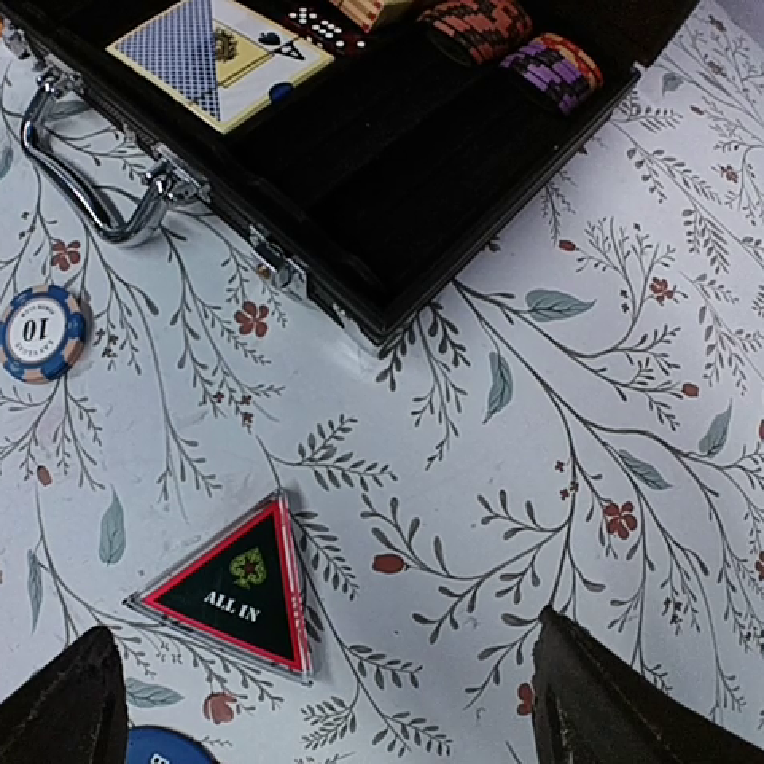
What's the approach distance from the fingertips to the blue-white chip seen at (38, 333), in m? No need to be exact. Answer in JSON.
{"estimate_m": 0.12}
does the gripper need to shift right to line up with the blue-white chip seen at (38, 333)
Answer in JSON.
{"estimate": false}
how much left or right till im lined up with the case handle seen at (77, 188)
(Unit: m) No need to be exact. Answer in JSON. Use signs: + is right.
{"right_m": -0.11}
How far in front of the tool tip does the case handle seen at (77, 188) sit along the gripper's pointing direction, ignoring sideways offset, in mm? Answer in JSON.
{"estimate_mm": 166}
